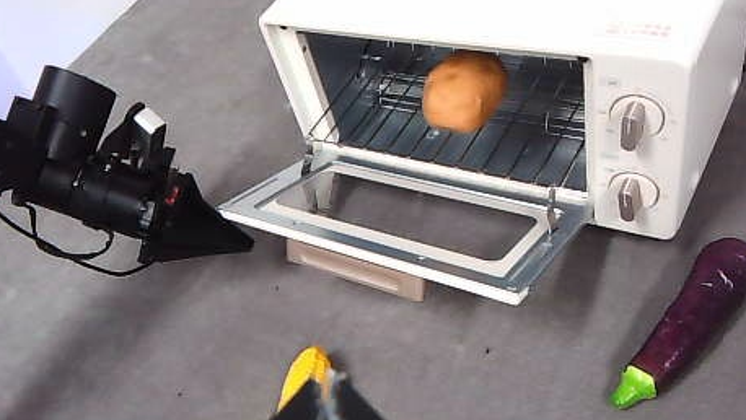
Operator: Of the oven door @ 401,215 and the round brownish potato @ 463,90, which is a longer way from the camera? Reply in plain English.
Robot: I'd go with the oven door.
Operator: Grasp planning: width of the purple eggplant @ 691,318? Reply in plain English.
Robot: 1.5 inches or so.
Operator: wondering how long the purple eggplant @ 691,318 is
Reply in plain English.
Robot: 6.0 inches, roughly.
